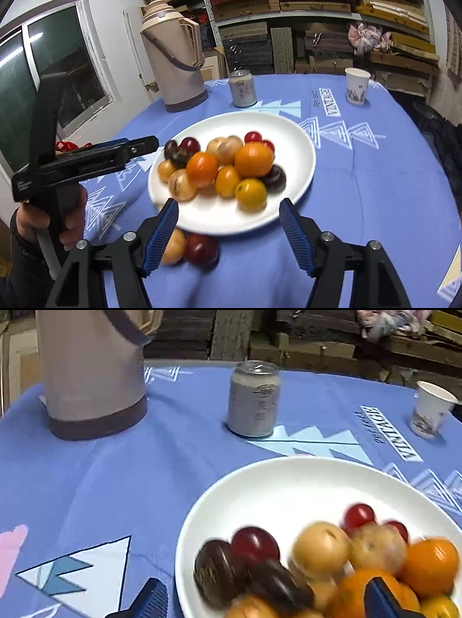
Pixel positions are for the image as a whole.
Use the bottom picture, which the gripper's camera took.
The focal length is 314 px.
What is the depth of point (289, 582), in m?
0.173
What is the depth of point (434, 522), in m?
0.283
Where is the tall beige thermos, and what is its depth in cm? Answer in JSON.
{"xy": [89, 321], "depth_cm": 27.5}
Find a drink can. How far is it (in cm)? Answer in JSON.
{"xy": [254, 400], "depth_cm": 37.1}
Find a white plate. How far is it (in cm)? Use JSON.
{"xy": [266, 484], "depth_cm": 29.7}
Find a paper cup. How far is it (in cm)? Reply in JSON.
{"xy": [431, 410], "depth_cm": 46.0}
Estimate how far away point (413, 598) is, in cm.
19.3
